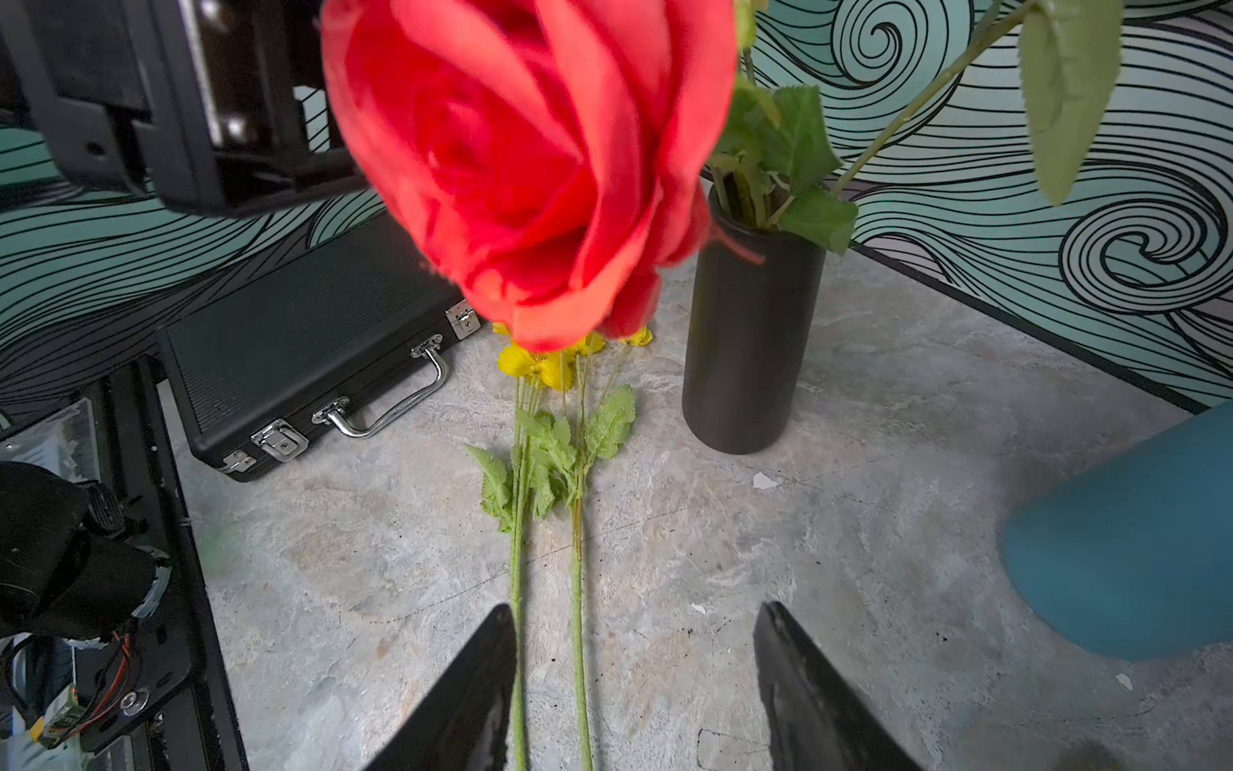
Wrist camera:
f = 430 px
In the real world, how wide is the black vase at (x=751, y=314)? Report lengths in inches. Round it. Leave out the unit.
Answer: 3
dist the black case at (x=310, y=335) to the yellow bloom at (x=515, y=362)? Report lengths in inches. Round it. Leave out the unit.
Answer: 8
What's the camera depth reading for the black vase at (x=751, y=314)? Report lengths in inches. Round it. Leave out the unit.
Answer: 11
